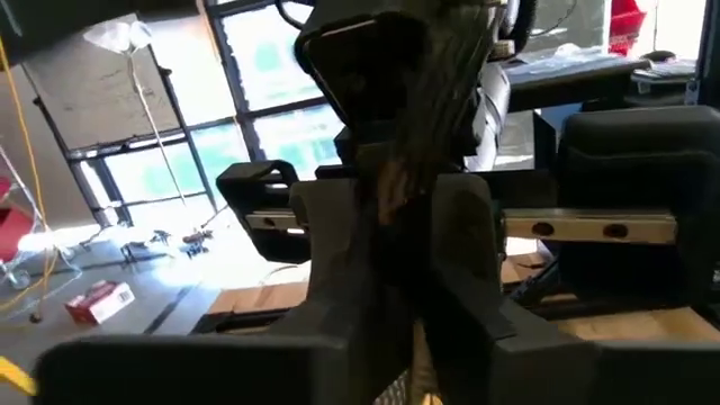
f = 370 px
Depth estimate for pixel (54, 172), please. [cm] 293 centimeters
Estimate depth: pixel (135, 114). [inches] 115 inches
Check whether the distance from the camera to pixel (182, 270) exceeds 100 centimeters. yes
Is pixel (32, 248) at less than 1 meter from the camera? no
